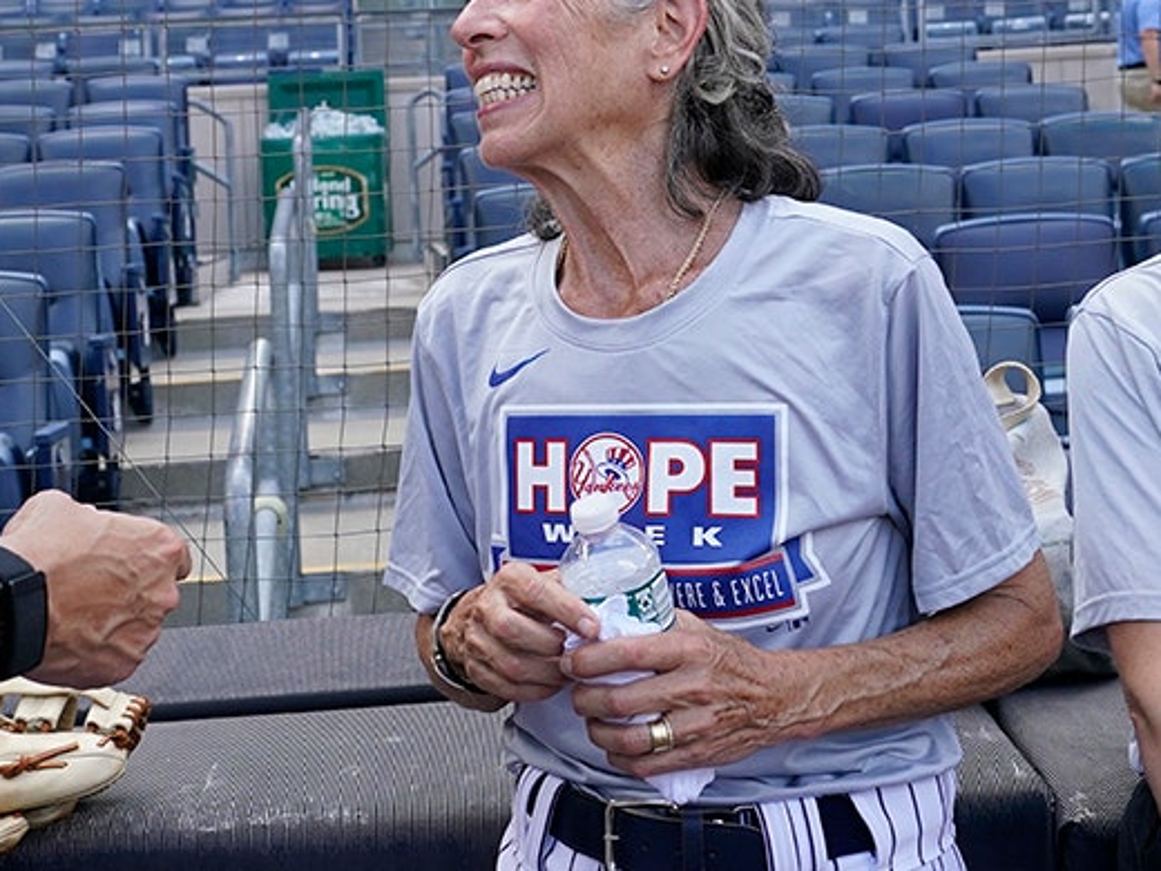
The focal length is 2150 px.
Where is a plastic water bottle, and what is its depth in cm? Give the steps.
Location: (624, 599)
Edge pixels: (590, 494), (686, 802)
Apparent size = sqrt((686 - 590)^2 + (802 - 494)^2) = 323 px
Actual size ≈ 19.8 cm
Distance from the camera = focal length * actual size / apparent size = 2150 * 19.8 / 323 = 131.8 cm
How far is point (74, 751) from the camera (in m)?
1.687
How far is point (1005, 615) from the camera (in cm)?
145.1
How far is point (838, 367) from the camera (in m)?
1.455
